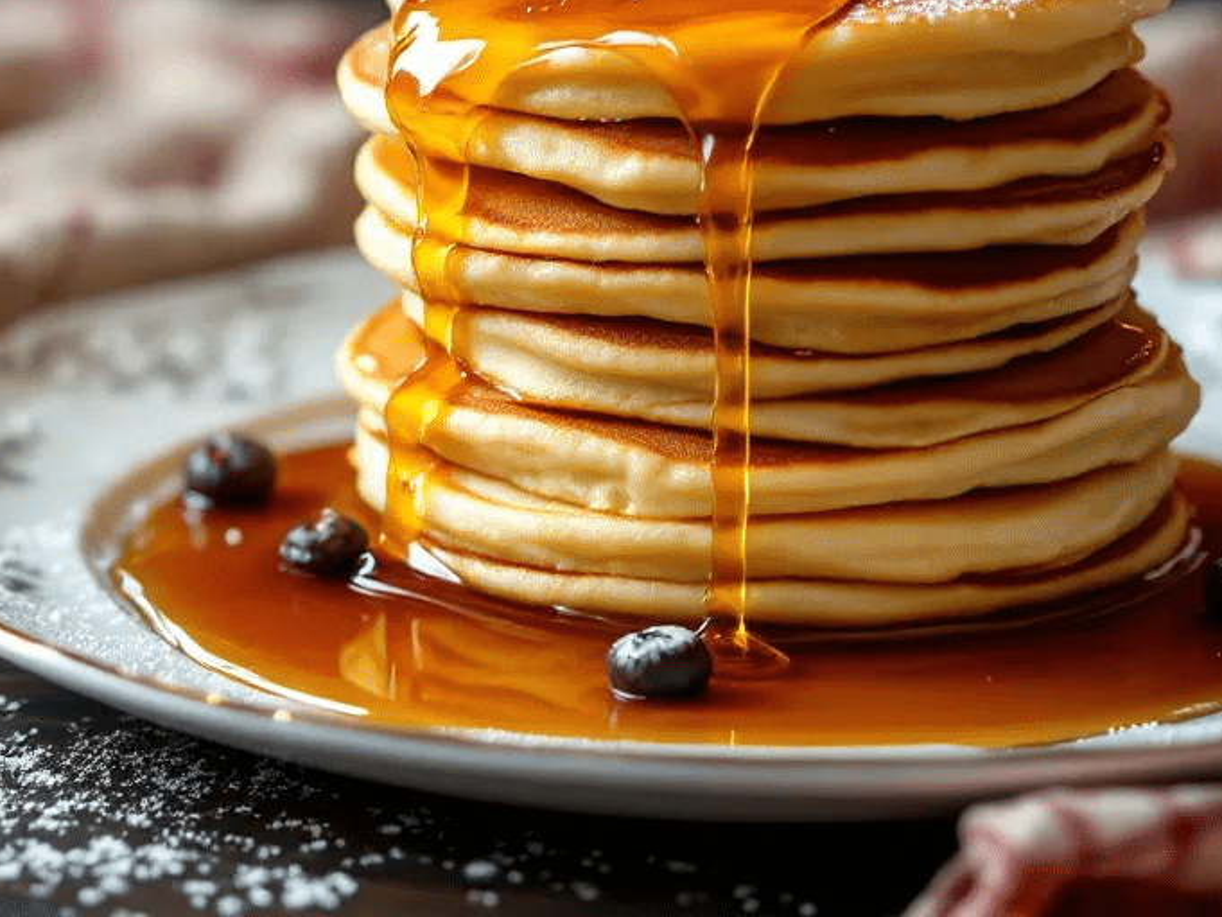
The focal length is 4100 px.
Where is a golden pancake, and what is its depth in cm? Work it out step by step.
Position in the image: (774, 463)
Edge pixels: (368, 449), (1187, 420)
Apparent size = √((1187 - 368)² + (449 - 420)²) = 820 px
True size ≈ 11.3 cm
Depth = focal length · true size / apparent size = 4100 · 11.3 / 820 = 56.5 cm
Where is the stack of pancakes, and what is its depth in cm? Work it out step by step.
Position in the image: (862, 282)
Edge pixels: (340, 370), (1158, 182)
Apparent size = √((1158 - 340)² + (370 - 182)²) = 839 px
True size ≈ 11.5 cm
Depth = focal length · true size / apparent size = 4100 · 11.5 / 839 = 56.2 cm
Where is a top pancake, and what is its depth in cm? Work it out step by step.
Position in the image: (885, 51)
Edge pixels: (393, 0), (1167, 0)
Apparent size = 1167 - 393 = 774 px
True size ≈ 10.5 cm
Depth = focal length · true size / apparent size = 4100 · 10.5 / 774 = 55.6 cm
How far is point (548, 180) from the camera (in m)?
0.568
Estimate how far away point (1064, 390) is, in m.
0.563
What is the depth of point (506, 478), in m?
0.579
